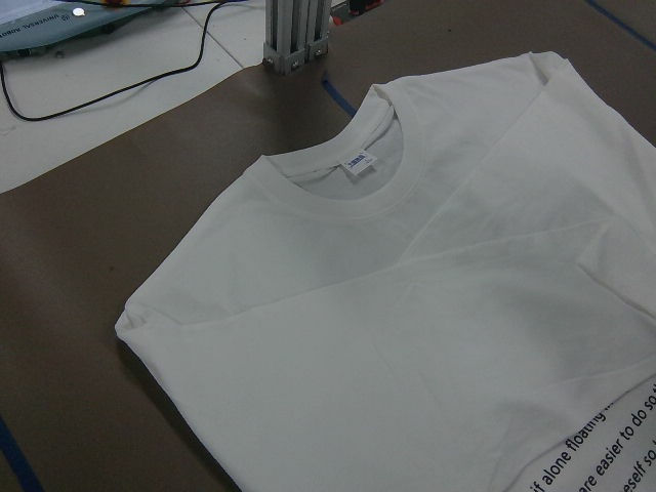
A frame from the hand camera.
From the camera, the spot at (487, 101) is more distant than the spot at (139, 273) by 13 cm.
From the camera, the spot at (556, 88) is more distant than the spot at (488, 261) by 12 cm.
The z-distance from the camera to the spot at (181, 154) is 44 cm.
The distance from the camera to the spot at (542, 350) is 39 cm.
